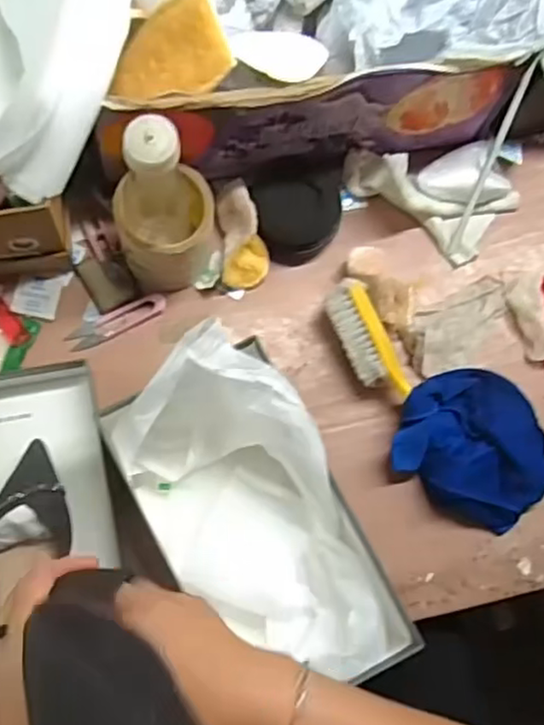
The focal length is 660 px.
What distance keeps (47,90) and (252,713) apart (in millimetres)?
467

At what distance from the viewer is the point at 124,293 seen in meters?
0.66

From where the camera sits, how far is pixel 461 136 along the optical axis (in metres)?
0.72

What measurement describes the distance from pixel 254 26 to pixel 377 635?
21.03 inches

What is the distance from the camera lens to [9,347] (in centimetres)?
62.8

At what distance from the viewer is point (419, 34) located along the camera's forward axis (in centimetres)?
63.0

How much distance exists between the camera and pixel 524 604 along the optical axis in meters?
1.25

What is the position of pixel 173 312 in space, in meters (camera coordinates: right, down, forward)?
(-0.098, -0.042, 0.658)

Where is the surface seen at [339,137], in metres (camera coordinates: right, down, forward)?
(0.060, -0.202, 0.677)

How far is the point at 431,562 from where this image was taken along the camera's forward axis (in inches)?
24.54

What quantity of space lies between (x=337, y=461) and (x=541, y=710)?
37.75 inches

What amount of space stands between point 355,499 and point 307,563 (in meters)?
0.09

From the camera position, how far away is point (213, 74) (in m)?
0.57

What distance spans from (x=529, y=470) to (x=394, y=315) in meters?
0.19

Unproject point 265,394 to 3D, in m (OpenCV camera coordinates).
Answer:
(-0.007, 0.030, 0.538)

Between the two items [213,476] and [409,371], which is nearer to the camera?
[213,476]

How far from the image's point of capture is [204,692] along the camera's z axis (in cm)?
32.6

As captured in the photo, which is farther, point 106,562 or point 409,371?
point 409,371

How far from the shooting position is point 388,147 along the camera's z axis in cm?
71.0

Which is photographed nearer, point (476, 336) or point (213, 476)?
point (213, 476)

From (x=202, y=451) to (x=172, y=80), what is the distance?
1.001 feet
